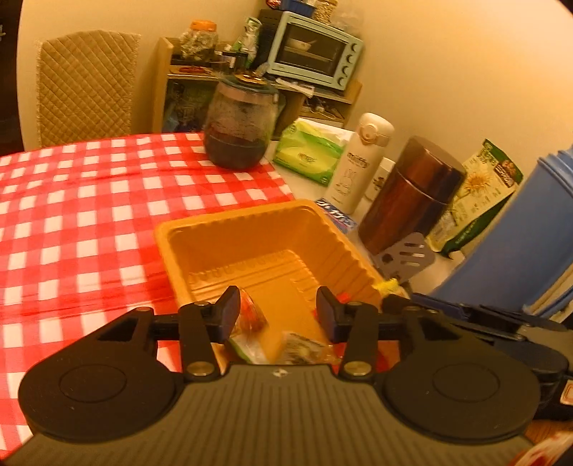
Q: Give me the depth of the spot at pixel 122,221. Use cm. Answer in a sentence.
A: The range from the camera to the spot at pixel 122,221 is 32.0 centimetres.
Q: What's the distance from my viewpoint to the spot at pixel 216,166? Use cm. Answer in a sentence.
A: In camera coordinates, the spot at pixel 216,166 has a depth of 48.3 centimetres.
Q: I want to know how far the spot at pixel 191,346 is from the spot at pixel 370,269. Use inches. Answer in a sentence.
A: The spot at pixel 191,346 and the spot at pixel 370,269 are 10.4 inches apart.
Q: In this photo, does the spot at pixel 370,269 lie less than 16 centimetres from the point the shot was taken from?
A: Nope.
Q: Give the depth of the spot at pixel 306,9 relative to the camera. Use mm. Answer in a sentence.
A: The estimated depth of the spot at pixel 306,9 from the camera is 823 millimetres.
